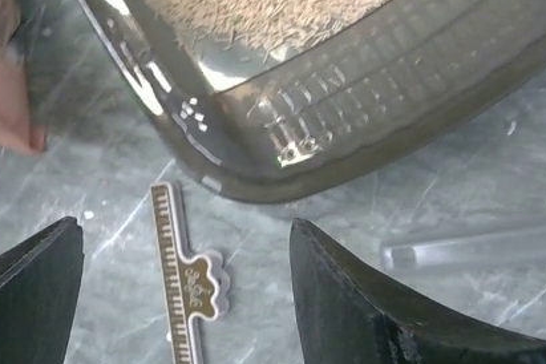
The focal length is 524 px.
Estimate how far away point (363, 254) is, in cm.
34.5
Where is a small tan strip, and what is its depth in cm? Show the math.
Location: (183, 300)
Edges: (165, 289), (229, 280)
Size in pixels = √((229 − 165)² + (289 − 280)²) = 65 px
True size ≈ 4.6 cm
Depth = focal length × true size / size in pixels = 524 × 4.6 / 65 = 37.1 cm
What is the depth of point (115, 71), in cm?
38.5
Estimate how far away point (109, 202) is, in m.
0.385
